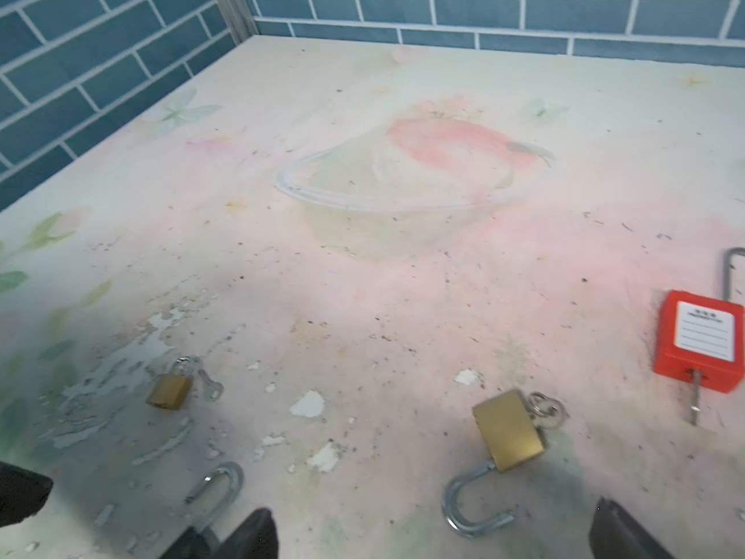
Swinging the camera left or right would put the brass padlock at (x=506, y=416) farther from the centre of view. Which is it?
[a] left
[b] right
[a]

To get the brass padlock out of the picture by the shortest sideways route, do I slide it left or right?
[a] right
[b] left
[a]

